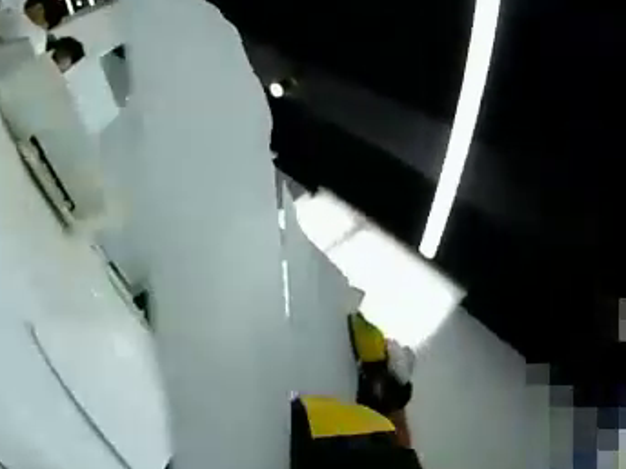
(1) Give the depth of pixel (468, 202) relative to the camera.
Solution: 2.87 m.
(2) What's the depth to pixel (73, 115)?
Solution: 0.62 m.
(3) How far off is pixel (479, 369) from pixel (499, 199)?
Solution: 1.32 m.
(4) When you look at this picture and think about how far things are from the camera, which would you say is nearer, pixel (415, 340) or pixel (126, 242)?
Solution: Pixel (126, 242).
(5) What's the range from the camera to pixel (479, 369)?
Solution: 2.68 m.
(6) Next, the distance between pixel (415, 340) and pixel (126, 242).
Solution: 2.27 m.
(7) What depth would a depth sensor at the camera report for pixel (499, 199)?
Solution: 2.64 m.
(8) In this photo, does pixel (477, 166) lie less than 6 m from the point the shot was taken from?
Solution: Yes.
